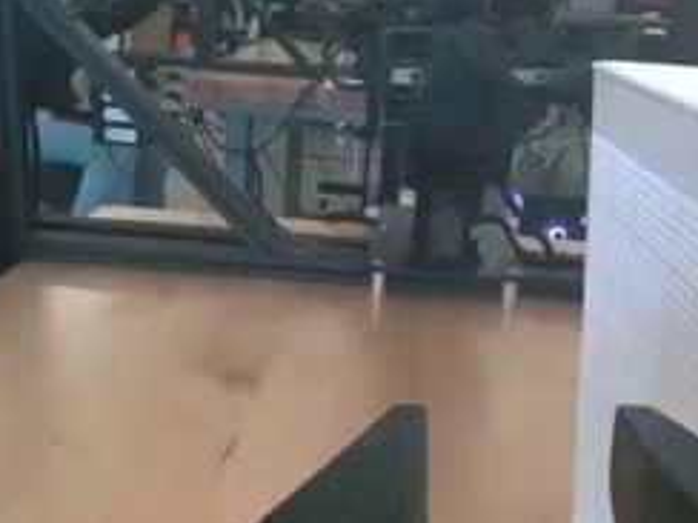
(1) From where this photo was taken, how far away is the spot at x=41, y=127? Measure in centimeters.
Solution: 79.4
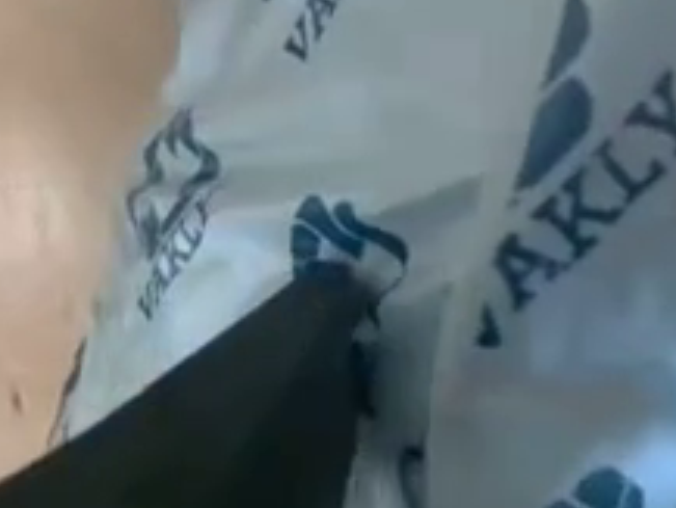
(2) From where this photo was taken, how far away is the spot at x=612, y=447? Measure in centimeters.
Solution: 8.8
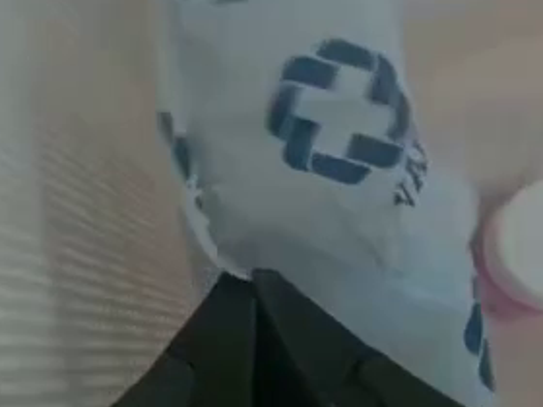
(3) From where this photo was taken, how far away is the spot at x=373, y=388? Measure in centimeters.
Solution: 6.9
